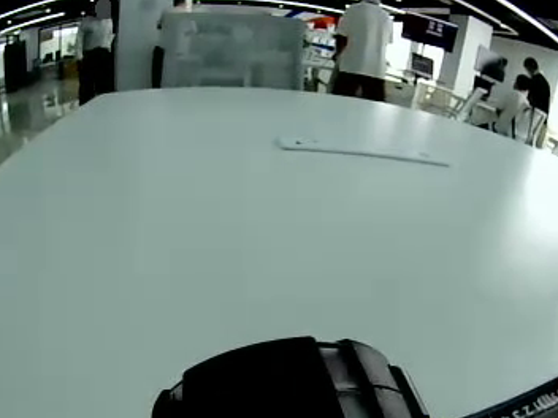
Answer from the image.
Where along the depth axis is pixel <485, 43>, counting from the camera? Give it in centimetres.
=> I'd estimate 502.2 centimetres.
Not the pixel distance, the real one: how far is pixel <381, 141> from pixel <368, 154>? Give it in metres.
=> My estimate is 0.089 metres.
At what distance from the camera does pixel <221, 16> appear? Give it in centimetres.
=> Estimated at 98.0 centimetres.
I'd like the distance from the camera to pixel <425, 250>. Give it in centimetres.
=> Pixel <425, 250> sits about 26.3 centimetres away.
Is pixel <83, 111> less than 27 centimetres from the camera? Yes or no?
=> No
